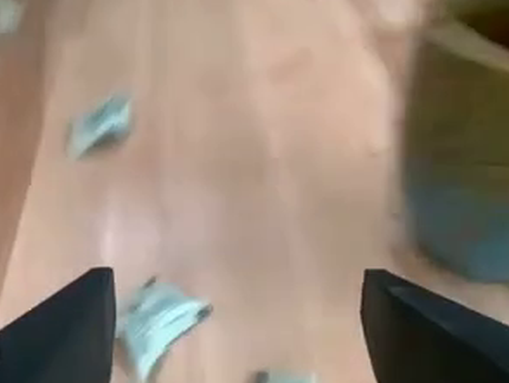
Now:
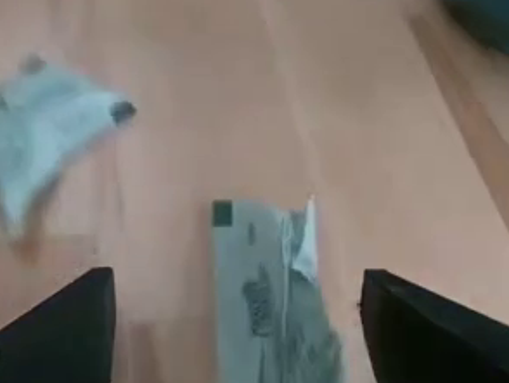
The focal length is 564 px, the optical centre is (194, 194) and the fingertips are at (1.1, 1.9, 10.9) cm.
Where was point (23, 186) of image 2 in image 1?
[147, 359]
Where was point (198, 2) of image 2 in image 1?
[251, 238]
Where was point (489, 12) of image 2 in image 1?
[437, 248]
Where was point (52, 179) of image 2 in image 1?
[163, 355]
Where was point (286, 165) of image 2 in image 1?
[300, 348]
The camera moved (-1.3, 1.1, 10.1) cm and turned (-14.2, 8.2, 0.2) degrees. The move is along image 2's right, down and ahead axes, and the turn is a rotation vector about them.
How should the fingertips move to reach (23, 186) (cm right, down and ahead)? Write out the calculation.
Same point in image 1: (147, 359)
Lens distortion: small
Without the rotation = (147, 359) rotated by (14.2, -8.2, -0.2) degrees = (68, 217)
Parallax in x = 68 - 23 = 45 px
Pixels from centre = 68 - 194 = -126 px
Depth = (focal length * move right - pixels from centre * move ahead) / parallax = (564 * (-1.3) - (-126) * 10.1) / 45 = (-733.2 - (-1272.6)) / 45 = 539.4 / 45 = 12.0 cm
Right of the camera = (x - centre x) * depth / focal length = (23 - 194) * 12.0 / 564 = -3.6 cm
Down from the camera = (y - centre y) * depth / focal length = (186 - 194) * 12.0 / 564 = -0.2 cm
Offset = (right, down, depth) - fingertips = (-3.6, -0.2, 12.0) - (1.1, 1.9, 10.9) = (-4.7, -2.1, 1.1) cm
Between the fingers? no
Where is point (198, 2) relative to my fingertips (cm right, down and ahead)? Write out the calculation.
Same point in image 1: (251, 238)
Lens distortion: small
Without the rotation = (251, 238) rotated by (14.2, -8.2, -0.2) degrees = (170, 97)
Parallax in y = 97 - 2 = 95 px
Pixels from centre = 97 - 194 = -97 px
Depth = (focal length * move down - pixels from centre * move ahead) / parallax = (564 * 1.1 - (-97) * 10.1) / 95 = (620.4 - (-979.7)) / 95 = 1600.1 / 95 = 16.8 cm
Right of the camera = (x - centre x) * depth / focal length = (198 - 194) * 16.8 / 564 = 0.1 cm
Down from the camera = (y - centre y) * depth / focal length = (2 - 194) * 16.8 / 564 = -5.7 cm
Offset = (right, down, depth) - fingertips = (0.1, -5.7, 16.8) - (1.1, 1.9, 10.9) = (-1.0, -7.6, 5.9) cm
Between the fingers? no
